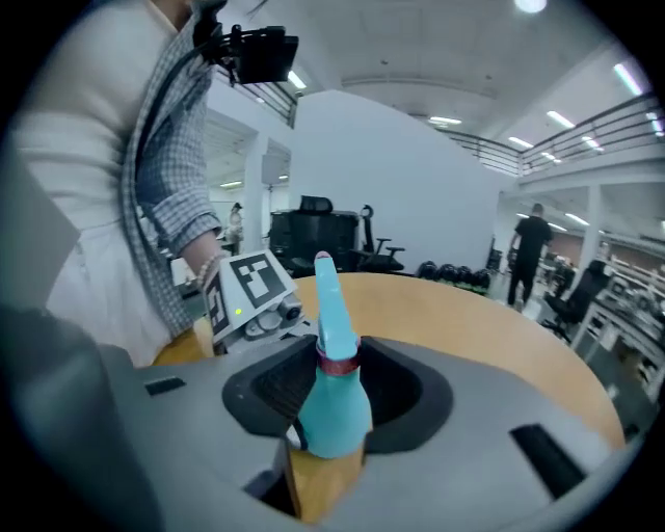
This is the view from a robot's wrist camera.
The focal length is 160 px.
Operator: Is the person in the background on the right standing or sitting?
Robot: That person is standing.
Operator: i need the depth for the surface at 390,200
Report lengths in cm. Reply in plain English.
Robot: The surface at 390,200 sits 247 centimeters from the camera.
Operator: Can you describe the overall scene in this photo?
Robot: A gripper with dark pads holds a teal object over a round wooden table in a large, bright indoor workspace. Someone in a checked shirt stands close by on the left, next to a device with black-and-white square markers. Office chairs, desks and other people can be seen further back.
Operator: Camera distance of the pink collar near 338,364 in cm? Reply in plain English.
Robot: Looking through the camera, the pink collar near 338,364 is about 9 centimeters away.
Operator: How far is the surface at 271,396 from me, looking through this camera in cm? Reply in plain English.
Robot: The picture puts the surface at 271,396 at a depth of 6 centimeters.
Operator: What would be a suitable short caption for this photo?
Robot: Gripper holding a teal object
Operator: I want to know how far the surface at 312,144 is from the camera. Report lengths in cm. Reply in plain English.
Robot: The distance from the camera to the surface at 312,144 is 272 centimeters.
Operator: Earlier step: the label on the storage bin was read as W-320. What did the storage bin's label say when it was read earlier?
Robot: W-320
